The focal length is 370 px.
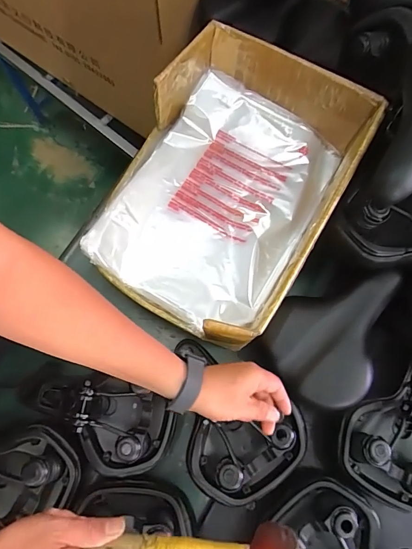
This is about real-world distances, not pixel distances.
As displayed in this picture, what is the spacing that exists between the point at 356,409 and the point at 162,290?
1.175 ft

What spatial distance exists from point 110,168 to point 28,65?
425 mm

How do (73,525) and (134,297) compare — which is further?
(134,297)

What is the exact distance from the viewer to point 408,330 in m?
0.625

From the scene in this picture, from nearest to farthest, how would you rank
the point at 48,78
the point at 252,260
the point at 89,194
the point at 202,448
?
the point at 202,448, the point at 252,260, the point at 48,78, the point at 89,194

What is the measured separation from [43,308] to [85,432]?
285 millimetres

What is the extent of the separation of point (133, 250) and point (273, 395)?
1.031 feet

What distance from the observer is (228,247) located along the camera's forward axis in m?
0.629

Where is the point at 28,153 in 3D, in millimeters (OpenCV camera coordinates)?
(-716, -490, 1507)

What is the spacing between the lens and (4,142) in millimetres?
1541

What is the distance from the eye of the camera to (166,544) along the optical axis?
0.364m

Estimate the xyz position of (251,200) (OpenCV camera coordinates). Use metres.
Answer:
(0.079, -0.130, 0.654)

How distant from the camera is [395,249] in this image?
53.0 centimetres

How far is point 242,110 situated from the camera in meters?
0.664

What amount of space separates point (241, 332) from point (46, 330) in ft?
0.712

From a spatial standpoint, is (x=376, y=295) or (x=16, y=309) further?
(x=376, y=295)

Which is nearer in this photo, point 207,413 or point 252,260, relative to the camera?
point 207,413

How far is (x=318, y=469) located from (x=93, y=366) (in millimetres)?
414

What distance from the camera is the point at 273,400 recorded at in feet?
1.613

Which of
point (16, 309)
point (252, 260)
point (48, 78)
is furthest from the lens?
point (48, 78)

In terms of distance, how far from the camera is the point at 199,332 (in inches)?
22.99

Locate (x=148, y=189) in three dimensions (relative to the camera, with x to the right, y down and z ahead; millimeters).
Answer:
(-100, -146, 643)

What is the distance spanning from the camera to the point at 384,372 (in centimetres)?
66.2
